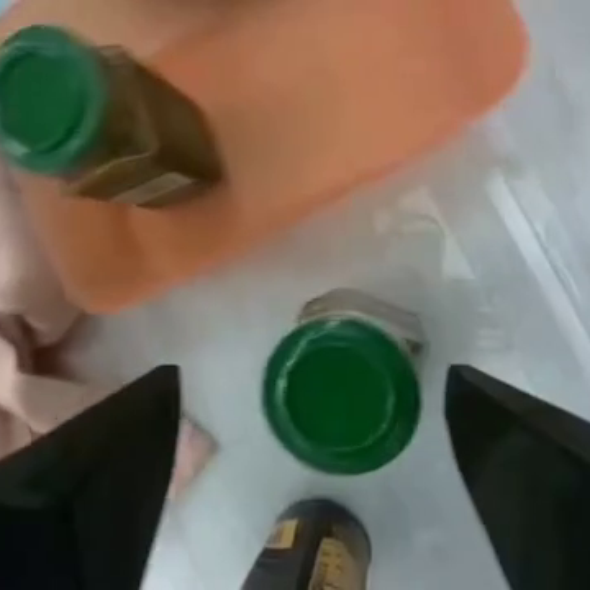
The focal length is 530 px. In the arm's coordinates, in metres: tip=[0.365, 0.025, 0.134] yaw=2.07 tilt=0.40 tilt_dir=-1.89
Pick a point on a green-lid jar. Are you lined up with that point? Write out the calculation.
Green-lid jar: pixel (341, 394)
Going straight down, the gripper lands at: (344, 364)
Error right in the image ≈ -0.001 m
Error up in the image ≈ -0.008 m
Image right, in the arm's axes = (cos(yaw), sin(yaw)) = (cos(2.07), sin(2.07)) = (-0.479, 0.878)
Image up, in the arm's axes = (-sin(yaw), cos(yaw)) = (-0.878, -0.479)
Move = error right × image right + error up × image up = -0.001 × (-0.479, 0.878) + (-0.008) × (-0.878, -0.479) = (0.008, 0.003) m
Goal = tip + move = (0.365, 0.025) + (0.008, 0.003) = (0.373, 0.028) m
Distance to move = √(0.008² + 0.003²) = 0.009 m
Lined up (within 0.02 m)? 0.009 < 0.02, so yes
